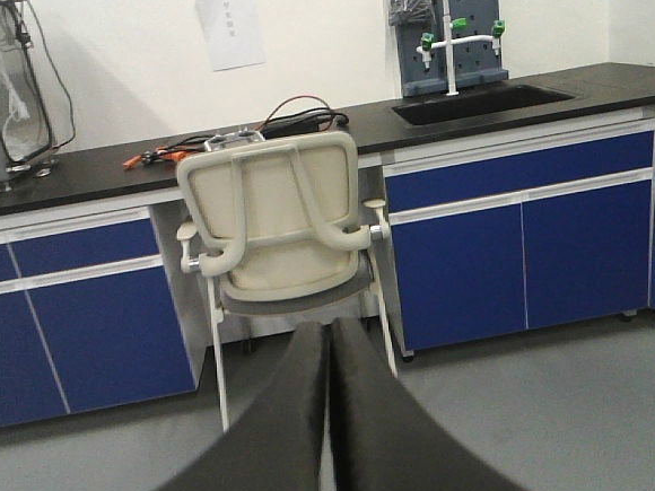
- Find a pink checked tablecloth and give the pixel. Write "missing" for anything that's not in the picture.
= missing
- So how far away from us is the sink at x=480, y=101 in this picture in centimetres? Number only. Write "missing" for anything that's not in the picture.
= 188
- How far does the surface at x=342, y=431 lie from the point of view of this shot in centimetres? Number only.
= 9
